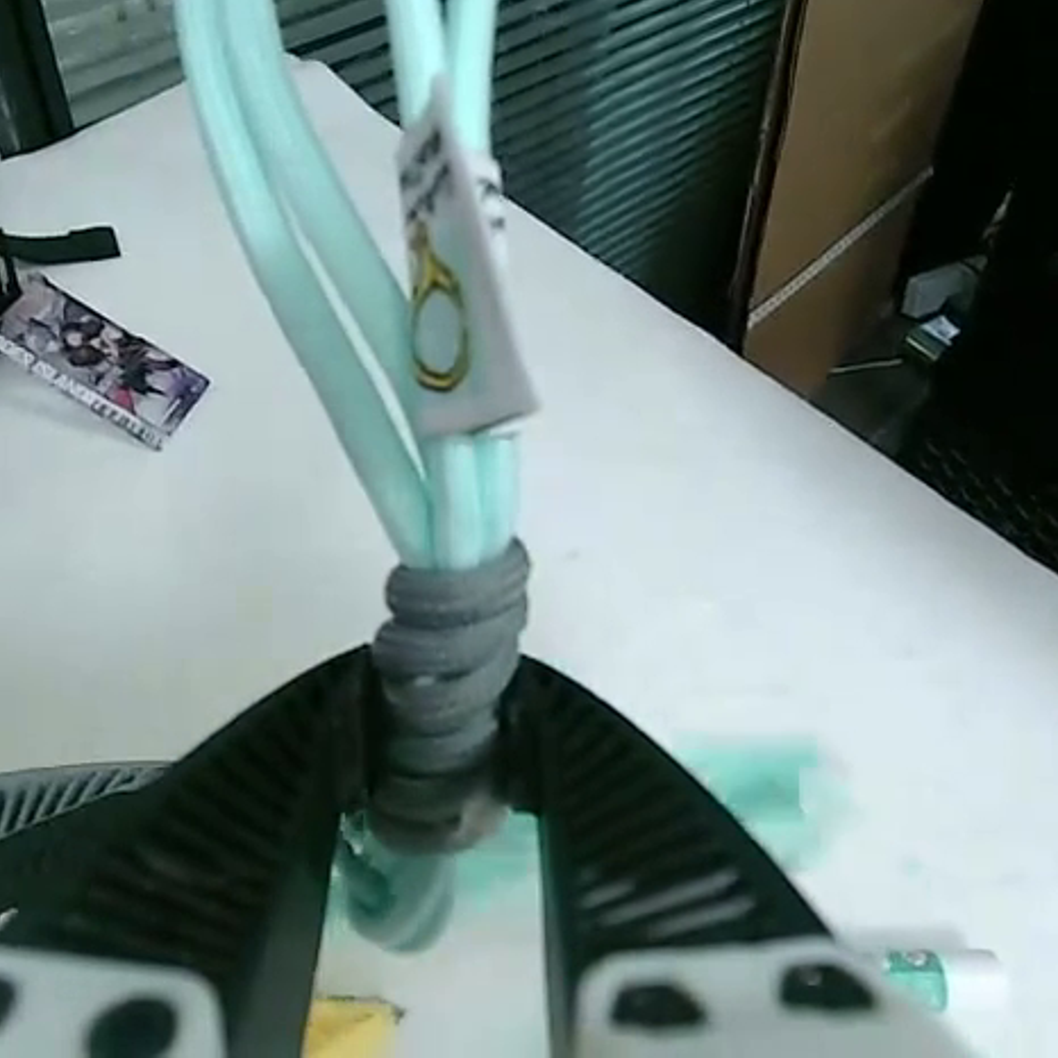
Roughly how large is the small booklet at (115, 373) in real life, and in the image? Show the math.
True size ~ 10.3 cm
Opposite edges: (10, 309), (184, 416)
Size in the image = sqrt((184 - 10)**2 + (416 - 309)**2) = 204 px
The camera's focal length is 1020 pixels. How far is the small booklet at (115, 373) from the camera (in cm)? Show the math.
Distance from the camera = focal length * true size / size in the image = 1020 * 10.3 / 204 = 51.5 cm
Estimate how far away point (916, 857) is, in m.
0.411
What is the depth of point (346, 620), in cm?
45.8
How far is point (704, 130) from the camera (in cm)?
113.4
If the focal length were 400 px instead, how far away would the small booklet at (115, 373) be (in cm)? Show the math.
Distance from the camera = focal length * true size / size in the image = 400 * 10.3 / 204 = 20.2 cm
